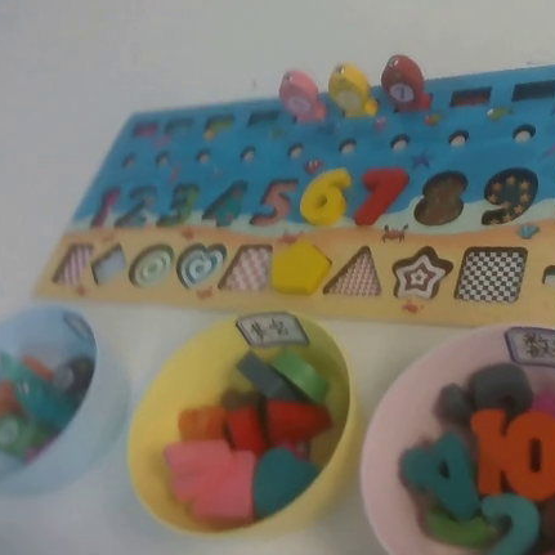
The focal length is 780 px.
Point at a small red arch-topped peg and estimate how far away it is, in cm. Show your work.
Position in the image: (402, 79)
Edges: (393, 57), (414, 110)
Apparent span = sqrt((414 - 393)^2 + (110 - 57)^2) = 57 px
Real span ≈ 3.6 cm
Depth = focal length * real span / apparent span = 780 * 3.6 / 57 = 49.3 cm
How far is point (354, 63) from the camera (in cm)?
54.9
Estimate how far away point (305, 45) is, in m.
0.584
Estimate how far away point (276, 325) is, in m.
0.411
